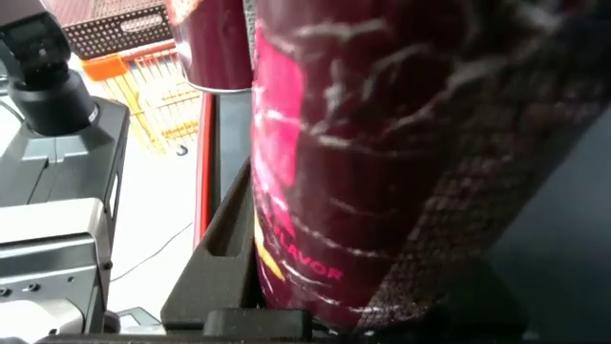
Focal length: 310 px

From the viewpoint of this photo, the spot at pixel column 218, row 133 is 24.2 cm away.
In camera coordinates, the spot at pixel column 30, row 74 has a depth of 38.4 cm.
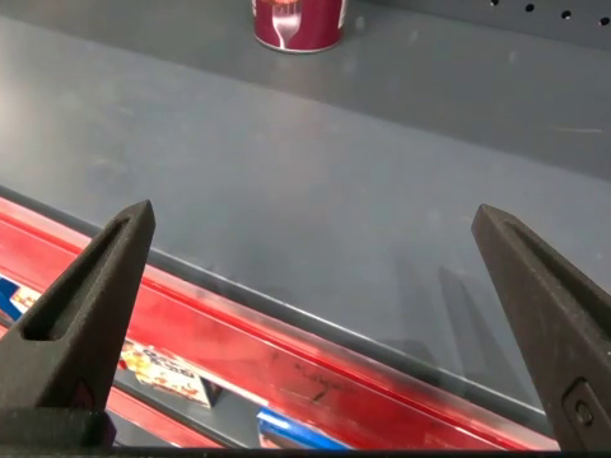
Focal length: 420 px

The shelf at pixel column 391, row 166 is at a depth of 21.0 cm.
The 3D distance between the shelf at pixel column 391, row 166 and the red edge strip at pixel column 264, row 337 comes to 10.7 cm.
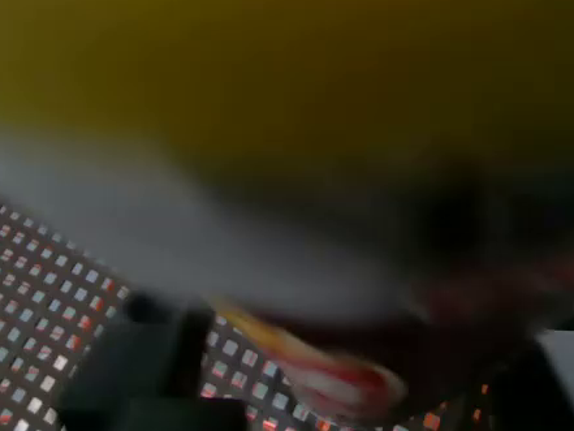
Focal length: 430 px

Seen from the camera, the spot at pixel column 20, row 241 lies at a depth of 26.4 cm.
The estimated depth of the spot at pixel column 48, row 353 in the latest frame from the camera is 23.7 cm.
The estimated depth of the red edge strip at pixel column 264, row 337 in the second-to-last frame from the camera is 15.7 cm.
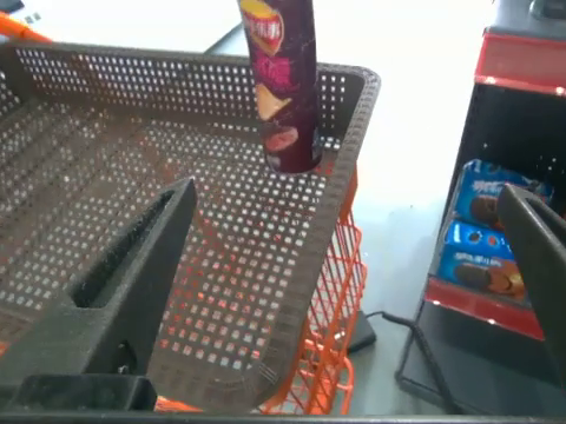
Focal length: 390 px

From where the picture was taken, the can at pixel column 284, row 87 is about 33.5 cm away.
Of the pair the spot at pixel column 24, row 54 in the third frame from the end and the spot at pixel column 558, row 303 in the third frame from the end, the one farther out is the spot at pixel column 24, row 54 in the third frame from the end.
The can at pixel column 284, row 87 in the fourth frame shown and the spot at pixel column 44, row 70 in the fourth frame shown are 41.9 cm apart.
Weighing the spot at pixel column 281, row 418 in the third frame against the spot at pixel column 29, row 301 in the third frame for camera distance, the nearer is the spot at pixel column 281, row 418 in the third frame.
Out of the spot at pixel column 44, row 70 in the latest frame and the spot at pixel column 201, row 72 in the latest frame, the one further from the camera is the spot at pixel column 44, row 70 in the latest frame.
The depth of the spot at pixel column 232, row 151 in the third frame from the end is 21.2 cm.
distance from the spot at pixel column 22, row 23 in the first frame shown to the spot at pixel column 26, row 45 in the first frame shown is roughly 2.3 cm
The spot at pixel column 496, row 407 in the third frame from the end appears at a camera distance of 14.4 cm.
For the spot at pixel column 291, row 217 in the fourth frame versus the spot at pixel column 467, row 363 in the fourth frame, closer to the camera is the spot at pixel column 291, row 217 in the fourth frame.
